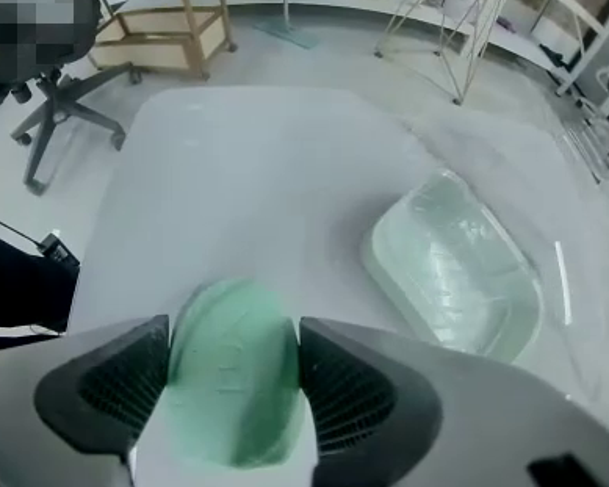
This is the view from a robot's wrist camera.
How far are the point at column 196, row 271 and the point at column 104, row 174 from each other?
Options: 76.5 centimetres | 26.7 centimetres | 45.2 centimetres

76.5 centimetres

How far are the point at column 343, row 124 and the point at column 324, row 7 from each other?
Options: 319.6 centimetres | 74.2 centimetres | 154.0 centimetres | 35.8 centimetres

154.0 centimetres

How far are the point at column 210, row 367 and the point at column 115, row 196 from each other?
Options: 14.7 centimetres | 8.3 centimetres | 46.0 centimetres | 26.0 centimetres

14.7 centimetres

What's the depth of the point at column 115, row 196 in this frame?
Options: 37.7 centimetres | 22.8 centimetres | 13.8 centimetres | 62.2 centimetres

13.8 centimetres

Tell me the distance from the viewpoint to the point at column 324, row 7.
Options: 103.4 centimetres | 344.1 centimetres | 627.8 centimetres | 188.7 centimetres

103.4 centimetres

